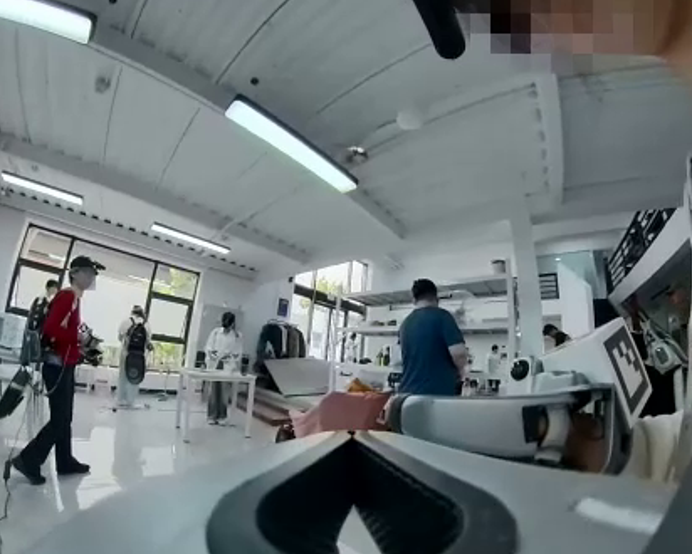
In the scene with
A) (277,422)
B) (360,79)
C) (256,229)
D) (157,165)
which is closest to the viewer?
(360,79)

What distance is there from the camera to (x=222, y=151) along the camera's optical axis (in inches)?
88.07

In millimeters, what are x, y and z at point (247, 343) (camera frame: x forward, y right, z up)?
(5399, -2245, -1483)

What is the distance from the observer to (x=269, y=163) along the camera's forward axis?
2.421 m

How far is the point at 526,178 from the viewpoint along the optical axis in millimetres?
2161

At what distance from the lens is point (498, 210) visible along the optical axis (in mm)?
2540

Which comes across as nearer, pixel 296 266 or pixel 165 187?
pixel 165 187

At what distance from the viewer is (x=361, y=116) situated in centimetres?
182.9

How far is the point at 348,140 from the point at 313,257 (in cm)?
266.8

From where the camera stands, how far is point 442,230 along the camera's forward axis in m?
2.935

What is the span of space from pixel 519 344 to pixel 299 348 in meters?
4.812

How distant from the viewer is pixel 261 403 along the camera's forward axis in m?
3.924

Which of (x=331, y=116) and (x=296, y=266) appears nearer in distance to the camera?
(x=331, y=116)

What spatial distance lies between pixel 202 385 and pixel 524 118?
5.790 m

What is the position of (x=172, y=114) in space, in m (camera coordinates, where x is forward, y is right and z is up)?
(1.754, -1.467, 1.421)

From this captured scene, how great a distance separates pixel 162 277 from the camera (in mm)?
4461

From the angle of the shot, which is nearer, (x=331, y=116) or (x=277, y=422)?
(x=331, y=116)

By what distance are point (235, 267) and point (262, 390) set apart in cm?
270.9

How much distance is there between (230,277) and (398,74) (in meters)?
5.012

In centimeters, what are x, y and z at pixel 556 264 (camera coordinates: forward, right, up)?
(632.1, 630.1, 52.3)

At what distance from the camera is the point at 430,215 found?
3085mm

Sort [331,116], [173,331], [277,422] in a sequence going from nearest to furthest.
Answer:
[331,116]
[277,422]
[173,331]

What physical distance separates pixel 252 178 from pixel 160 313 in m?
3.655
